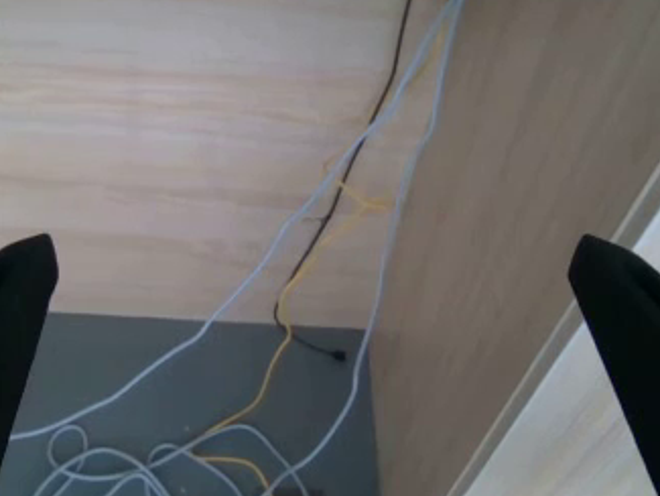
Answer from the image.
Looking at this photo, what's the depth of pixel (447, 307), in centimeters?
77.5 centimeters
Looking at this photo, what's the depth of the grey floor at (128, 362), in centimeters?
109.5 centimeters
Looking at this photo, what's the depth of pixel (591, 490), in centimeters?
67.3 centimeters
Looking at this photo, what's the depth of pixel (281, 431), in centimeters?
105.3 centimeters
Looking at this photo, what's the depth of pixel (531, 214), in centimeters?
59.0 centimeters
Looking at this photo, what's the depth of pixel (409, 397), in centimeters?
91.1 centimeters
